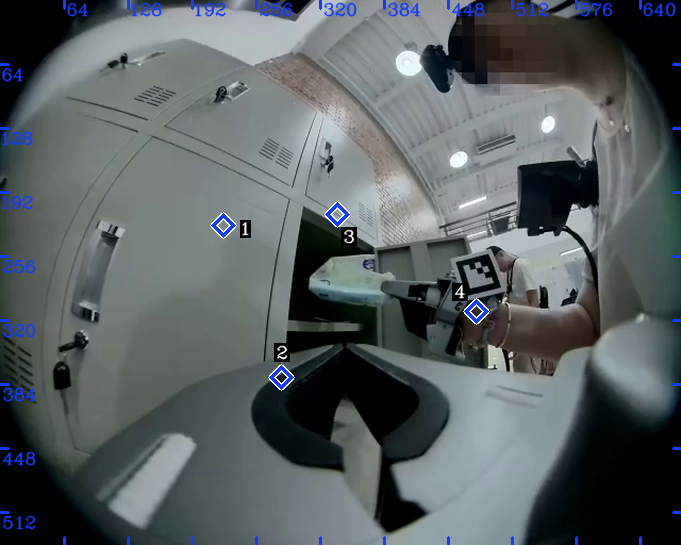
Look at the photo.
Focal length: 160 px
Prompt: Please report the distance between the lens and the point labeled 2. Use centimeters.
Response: 5.2

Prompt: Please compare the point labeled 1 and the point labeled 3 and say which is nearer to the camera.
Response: point labeled 1

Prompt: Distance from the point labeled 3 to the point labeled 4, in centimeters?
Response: 32.9

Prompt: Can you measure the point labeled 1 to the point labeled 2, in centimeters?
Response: 21.5

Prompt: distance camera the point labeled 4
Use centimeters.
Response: 16.9

